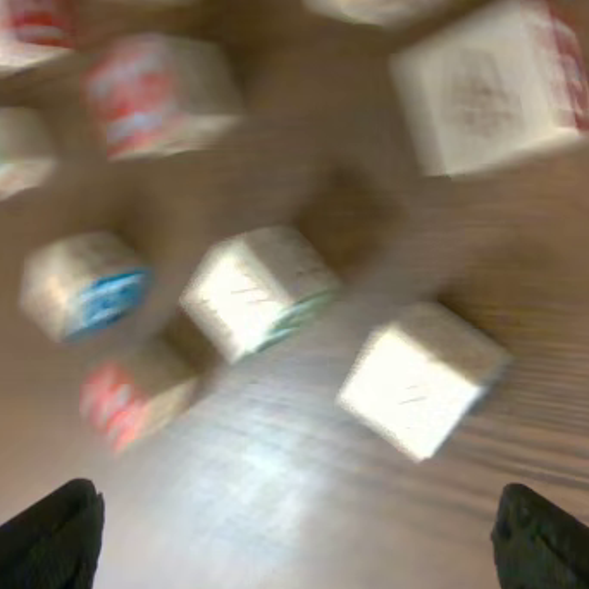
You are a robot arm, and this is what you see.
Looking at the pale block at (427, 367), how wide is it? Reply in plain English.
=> The real-world width of the pale block at (427, 367) is close to 0.033m.
